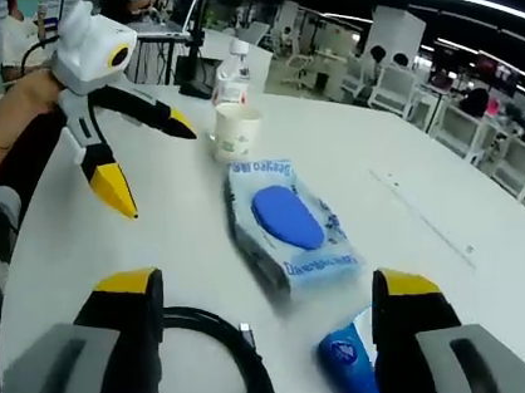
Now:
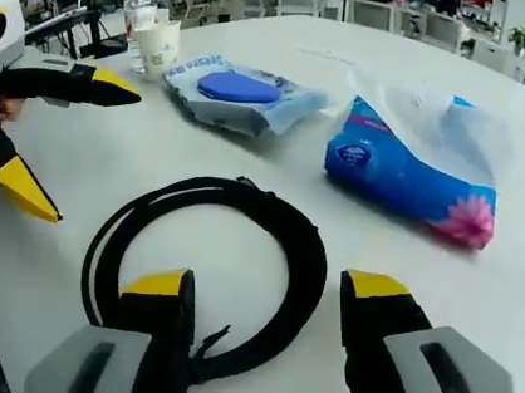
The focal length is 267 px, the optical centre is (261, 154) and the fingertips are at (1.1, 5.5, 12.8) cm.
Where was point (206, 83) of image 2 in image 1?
[261, 204]
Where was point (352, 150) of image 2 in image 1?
[344, 348]
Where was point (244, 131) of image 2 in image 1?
[270, 276]
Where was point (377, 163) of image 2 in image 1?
[357, 367]
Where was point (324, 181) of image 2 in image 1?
[314, 357]
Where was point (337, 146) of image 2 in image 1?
[333, 340]
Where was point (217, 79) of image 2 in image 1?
[273, 202]
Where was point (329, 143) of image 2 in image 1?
[329, 334]
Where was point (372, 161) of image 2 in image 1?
[355, 364]
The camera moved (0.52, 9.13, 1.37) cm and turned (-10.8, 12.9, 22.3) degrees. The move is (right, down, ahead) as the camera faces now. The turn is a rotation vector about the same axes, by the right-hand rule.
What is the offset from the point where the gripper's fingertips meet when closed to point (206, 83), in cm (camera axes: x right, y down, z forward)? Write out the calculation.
In image 1: (261, 204)
Lens distortion: small
Corrected for the turn = (261, 204) rotated by (10.8, -12.9, -22.3) degrees = (211, 163)
Parallax in y = 163 − 83 = 80 px
Pixels from centre = 163 − 154 = 9 px
Depth = (focal length × move down − pixels from centre × move ahead) ÷ parallax = (267 × 9.13 − 9 × 1.37) ÷ 80 = (2437.71 − 12.33) ÷ 80 = 2425.38 ÷ 80 = 30.3 cm
Right of the camera ≈ -6.5 cm
Down from the camera ≈ -8.5 cm
From the fingertips = (right, down, depth) − fingertips = (-6.5, -8.5, 30.3) − (1.1, 5.5, 12.8) = (-7.6, -14.0, 17.5) cm
Would the fingertips close on that exact spot? no
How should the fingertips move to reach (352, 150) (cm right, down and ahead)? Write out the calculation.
In image 1: (344, 348)
Lens distortion: too large to triangulate
Estimated depth ≈ 17.8 cm
Right of the camera ≈ 6.3 cm
Down from the camera ≈ -0.3 cm
From the fingertips = (right, down, depth) − fingertips = (6.3, -0.3, 17.8) − (1.1, 5.5, 12.8) = (5.2, -5.8, 5.0) cm
Would the fingertips close on that exact spot? no
